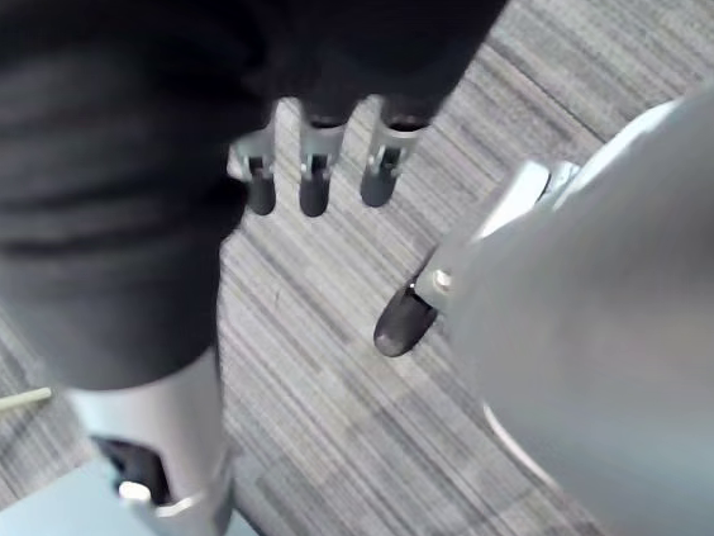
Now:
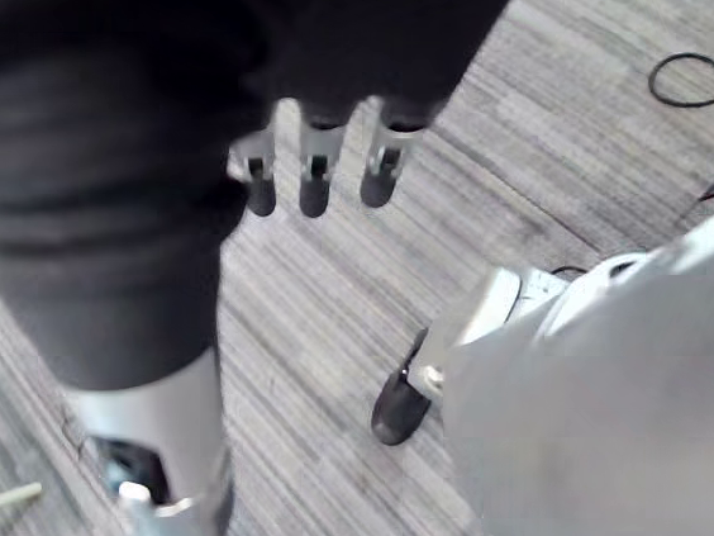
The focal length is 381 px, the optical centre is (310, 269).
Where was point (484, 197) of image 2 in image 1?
[509, 99]
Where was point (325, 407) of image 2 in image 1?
[330, 320]
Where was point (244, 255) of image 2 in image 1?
hidden
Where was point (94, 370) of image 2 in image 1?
on the gripper
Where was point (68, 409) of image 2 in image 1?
hidden
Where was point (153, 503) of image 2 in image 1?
on the gripper
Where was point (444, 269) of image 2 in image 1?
[460, 179]
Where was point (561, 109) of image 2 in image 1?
[603, 0]
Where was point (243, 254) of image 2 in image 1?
hidden
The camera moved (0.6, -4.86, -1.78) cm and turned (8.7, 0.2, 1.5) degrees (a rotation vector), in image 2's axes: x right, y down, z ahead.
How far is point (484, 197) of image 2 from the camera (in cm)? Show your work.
Same point in image 1: (509, 99)
Lens distortion: small
Corrected for the turn = (509, 99) rotated by (-8.7, -0.2, -1.5) degrees = (493, 160)
Parallax in y = 160 - 197 = -37 px
Pixels from centre = 160 - 269 = -109 px
Depth = (focal length × move down - pixels from centre × move ahead) / parallax = (381 × (-4.86) - (-109) × (-1.78)) / (-37) = (-1851.66 - 194.02) / (-37) = -2045.68 / (-37) = 55.3 cm
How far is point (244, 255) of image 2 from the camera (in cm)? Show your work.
Same point in image 1: hidden, so can't triangulate
Estimated depth ≈ 65.3 cm
